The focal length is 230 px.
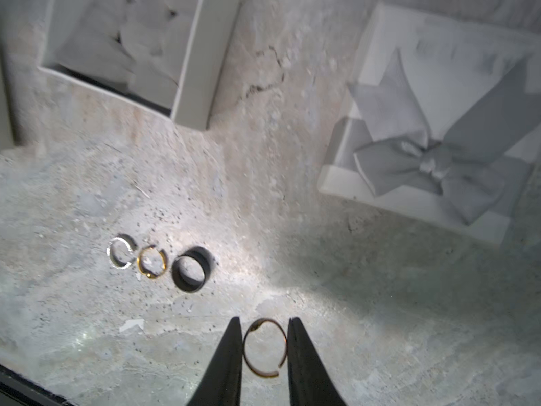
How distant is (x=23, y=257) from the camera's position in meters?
0.166

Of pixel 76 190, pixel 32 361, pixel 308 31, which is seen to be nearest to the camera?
pixel 308 31

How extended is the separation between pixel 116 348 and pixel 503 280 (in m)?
0.246

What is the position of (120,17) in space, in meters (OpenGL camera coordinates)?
(-0.078, 0.089, -0.114)

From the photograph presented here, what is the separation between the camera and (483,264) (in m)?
0.124

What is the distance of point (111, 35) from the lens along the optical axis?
0.371 feet

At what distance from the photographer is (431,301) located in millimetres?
130

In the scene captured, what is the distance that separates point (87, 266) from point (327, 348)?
0.172m

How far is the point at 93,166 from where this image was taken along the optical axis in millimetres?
147

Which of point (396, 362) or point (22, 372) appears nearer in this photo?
point (396, 362)

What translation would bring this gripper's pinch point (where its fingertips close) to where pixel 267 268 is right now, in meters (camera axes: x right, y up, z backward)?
(0.001, 0.012, -0.044)

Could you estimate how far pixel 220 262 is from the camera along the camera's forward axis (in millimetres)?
144

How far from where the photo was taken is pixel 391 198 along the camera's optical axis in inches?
3.90

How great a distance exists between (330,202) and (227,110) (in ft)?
0.253

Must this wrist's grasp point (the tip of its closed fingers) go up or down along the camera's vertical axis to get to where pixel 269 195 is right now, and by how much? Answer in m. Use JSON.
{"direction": "up", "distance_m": 0.054}

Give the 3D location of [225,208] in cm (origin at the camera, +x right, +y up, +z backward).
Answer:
(-2.8, -0.3, -13.9)

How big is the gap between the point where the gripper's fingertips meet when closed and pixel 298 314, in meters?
0.052

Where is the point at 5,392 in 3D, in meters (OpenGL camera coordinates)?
(-0.225, -0.149, -0.185)

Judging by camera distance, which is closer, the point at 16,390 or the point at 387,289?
the point at 387,289

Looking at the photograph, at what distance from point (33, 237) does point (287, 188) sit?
7.51 inches

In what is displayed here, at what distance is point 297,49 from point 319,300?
0.133 m

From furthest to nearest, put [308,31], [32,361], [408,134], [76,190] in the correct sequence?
[32,361] > [76,190] > [308,31] > [408,134]

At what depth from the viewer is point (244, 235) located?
5.48 inches

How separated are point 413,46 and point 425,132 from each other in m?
0.033

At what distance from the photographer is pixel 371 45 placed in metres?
0.096

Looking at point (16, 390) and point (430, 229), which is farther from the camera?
point (16, 390)

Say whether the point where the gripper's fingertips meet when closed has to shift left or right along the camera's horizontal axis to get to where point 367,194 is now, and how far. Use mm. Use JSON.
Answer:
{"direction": "right", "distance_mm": 46}
